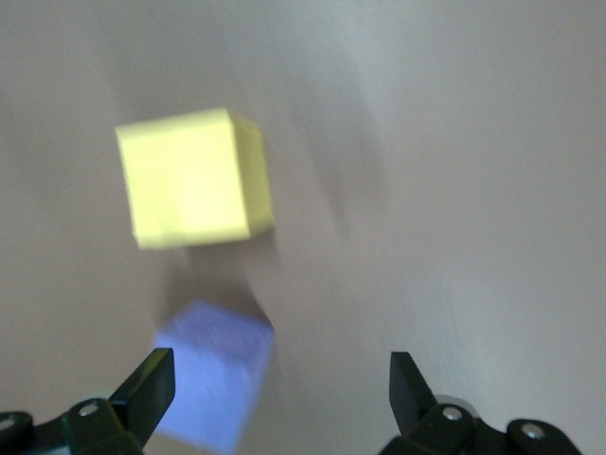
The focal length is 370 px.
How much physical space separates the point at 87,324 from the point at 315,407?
0.613 feet

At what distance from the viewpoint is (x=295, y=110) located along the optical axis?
234 millimetres

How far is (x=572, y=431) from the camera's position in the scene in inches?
9.63

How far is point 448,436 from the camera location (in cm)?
9.5

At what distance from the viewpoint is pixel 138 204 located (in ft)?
0.647

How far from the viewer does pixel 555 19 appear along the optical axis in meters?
0.206

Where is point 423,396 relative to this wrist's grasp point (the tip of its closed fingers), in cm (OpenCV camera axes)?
(4.8, -0.9, -4.7)

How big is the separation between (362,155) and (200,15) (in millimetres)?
137

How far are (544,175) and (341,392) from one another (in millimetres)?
196

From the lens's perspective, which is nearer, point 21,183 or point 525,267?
point 525,267

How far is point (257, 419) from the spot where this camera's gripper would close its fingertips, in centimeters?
14.1

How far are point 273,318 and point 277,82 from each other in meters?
0.158

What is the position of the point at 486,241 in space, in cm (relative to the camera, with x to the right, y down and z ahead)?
(11.4, 0.6, 23.2)

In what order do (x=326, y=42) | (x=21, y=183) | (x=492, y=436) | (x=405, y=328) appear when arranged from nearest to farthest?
1. (x=492, y=436)
2. (x=326, y=42)
3. (x=405, y=328)
4. (x=21, y=183)

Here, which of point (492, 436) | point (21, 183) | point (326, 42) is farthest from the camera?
point (21, 183)

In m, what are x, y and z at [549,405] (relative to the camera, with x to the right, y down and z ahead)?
(0.163, 0.116, 0.244)

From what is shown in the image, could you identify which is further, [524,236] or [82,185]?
[82,185]

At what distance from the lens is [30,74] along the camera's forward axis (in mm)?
255

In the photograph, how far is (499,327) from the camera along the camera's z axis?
23.9 centimetres

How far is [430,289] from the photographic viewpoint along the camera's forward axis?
242 mm

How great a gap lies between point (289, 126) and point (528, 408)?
0.247 meters

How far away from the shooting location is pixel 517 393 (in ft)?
0.805

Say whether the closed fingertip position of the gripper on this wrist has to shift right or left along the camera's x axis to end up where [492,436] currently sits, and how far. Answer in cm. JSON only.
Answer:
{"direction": "right", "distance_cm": 6.3}

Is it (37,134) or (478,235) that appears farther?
(37,134)

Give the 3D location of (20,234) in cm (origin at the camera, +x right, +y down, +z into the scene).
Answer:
(-21.9, 0.2, 27.9)

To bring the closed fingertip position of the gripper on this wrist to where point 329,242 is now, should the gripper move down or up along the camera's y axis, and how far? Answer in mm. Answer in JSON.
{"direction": "up", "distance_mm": 55}

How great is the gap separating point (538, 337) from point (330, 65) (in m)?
0.220
